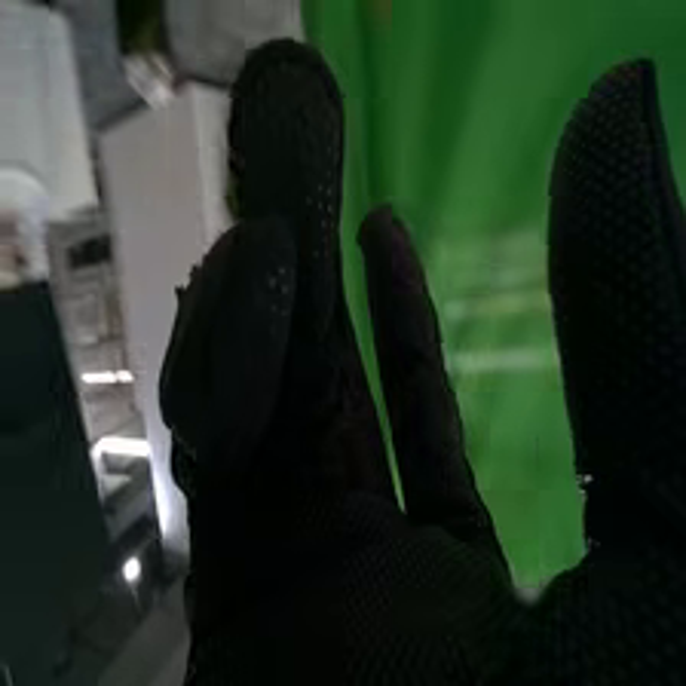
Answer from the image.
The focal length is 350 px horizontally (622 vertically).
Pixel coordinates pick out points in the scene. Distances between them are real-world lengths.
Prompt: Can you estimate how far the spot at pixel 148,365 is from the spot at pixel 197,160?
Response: 1.21 metres

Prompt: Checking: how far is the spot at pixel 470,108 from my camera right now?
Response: 1.17 metres

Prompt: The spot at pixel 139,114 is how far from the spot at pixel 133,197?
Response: 0.40 metres

